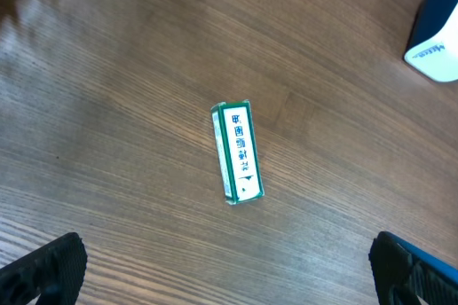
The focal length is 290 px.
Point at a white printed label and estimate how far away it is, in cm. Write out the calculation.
Location: (240, 133)
Edges: (235, 107), (248, 198)
Size in the image = sqrt((248 - 235)^2 + (198 - 107)^2) = 92 px
Physical size ≈ 8.7 cm
Depth = focal length * physical size / size in the image = 290 * 8.7 / 92 = 27.4 cm
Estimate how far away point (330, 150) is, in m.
0.340
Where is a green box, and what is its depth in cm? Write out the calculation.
Location: (232, 117)
Edges: (229, 103), (245, 201)
Size in the image = sqrt((245 - 229)^2 + (201 - 103)^2) = 99 px
Physical size ≈ 9.3 cm
Depth = focal length * physical size / size in the image = 290 * 9.3 / 99 = 27.2 cm
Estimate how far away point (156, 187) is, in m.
0.273
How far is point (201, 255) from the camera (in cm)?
28.5
